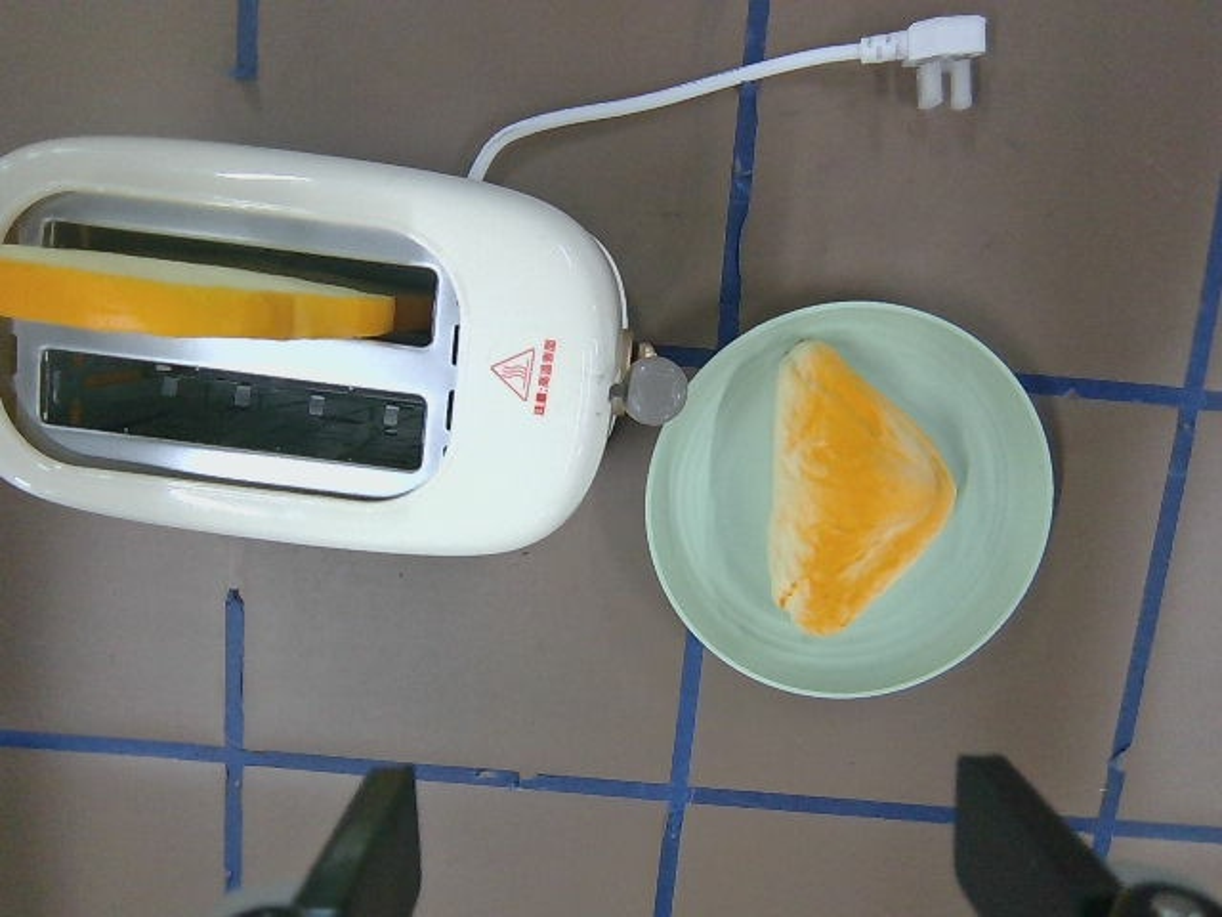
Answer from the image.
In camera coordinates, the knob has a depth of 31.3 centimeters.
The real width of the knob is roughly 2.2 centimeters.
